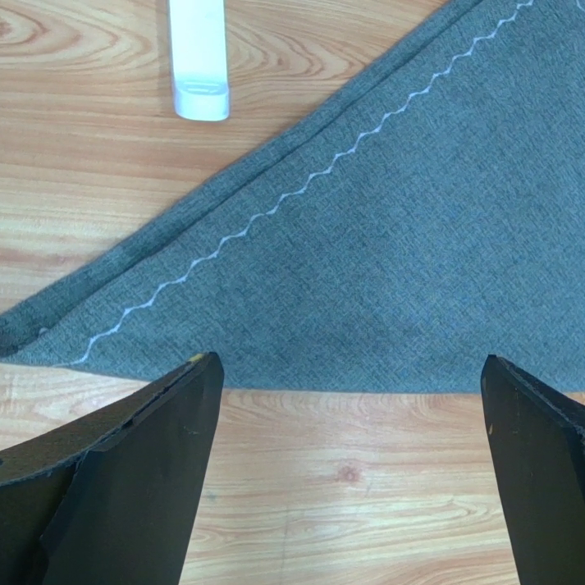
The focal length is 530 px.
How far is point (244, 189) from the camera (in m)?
0.32
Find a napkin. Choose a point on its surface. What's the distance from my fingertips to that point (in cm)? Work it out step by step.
Where the fingertips would meet: pixel (350, 368), depth ≈ 14.9 cm
Napkin: pixel (463, 246), depth ≈ 37.4 cm
Ahead = object depth - fingertip depth = 37.4 - 14.9 = 22.5 cm
Right of the fingertips ≈ 7.8 cm
Down from the fingertips ≈ -5.7 cm
Distance = √(ahead² + right² + down²) = √(22.5² + 7.8² + (-5.7)²) = 24.5 cm
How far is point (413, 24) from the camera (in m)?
0.35
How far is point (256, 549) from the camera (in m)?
0.34
